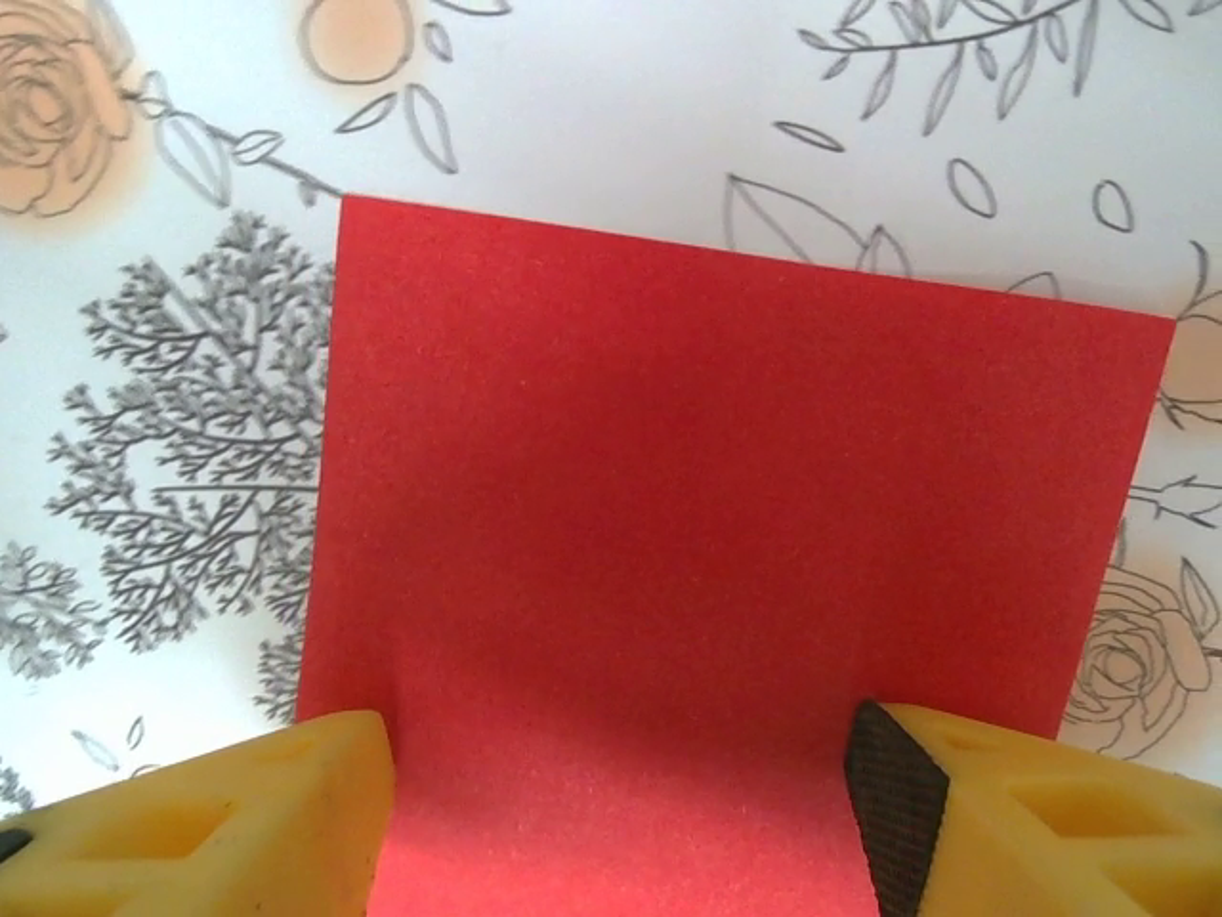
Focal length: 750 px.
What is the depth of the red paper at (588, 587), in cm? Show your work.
Real size ≈ 9.6 cm
Opposite edges: (318, 549), (1078, 658)
Size in the image = sqrt((1078 - 318)^2 + (658 - 549)^2) = 768 px
Depth = focal length * real size / size in the image = 750 * 9.6 / 768 = 9.4 cm
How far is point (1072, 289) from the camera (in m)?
0.084
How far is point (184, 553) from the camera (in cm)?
9.7
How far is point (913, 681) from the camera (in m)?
0.092
